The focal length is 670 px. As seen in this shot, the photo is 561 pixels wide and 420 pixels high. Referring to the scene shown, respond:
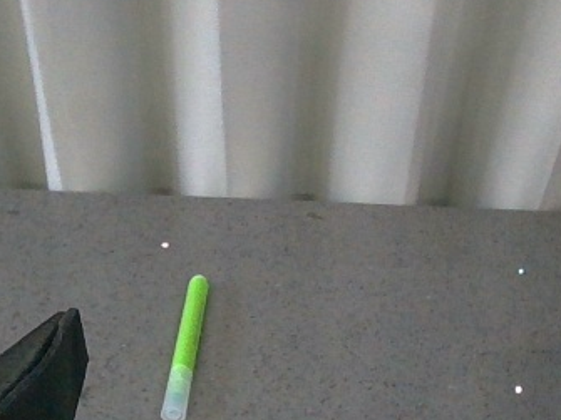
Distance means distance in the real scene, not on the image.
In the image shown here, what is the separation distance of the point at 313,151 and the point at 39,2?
284 mm

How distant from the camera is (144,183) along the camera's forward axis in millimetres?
694

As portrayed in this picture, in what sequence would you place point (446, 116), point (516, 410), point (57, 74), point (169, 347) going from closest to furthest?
point (516, 410) < point (169, 347) < point (57, 74) < point (446, 116)

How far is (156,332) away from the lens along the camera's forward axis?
49.8 cm

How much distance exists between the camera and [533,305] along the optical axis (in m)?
0.54

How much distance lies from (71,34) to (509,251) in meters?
0.43

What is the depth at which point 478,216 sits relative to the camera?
649 mm

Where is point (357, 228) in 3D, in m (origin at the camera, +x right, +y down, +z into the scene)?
(0.072, 0.017, 0.623)

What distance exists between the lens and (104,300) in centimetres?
52.7

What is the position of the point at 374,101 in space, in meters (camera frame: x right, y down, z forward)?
(0.084, -0.098, 0.598)

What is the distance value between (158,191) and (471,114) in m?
0.33

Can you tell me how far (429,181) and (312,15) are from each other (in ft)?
0.69

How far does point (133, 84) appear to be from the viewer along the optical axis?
628mm

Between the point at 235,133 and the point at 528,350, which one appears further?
the point at 235,133

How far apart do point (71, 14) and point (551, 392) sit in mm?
479

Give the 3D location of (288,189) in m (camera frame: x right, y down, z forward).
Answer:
(0.009, -0.021, 0.681)

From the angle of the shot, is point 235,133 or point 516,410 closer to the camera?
point 516,410

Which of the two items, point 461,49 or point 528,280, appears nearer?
point 528,280

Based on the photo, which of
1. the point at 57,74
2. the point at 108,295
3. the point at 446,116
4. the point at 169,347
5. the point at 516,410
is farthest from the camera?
the point at 446,116

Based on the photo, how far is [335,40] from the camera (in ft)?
1.95

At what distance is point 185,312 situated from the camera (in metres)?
0.50

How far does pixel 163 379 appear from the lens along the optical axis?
0.46 metres

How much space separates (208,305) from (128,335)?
0.07 metres
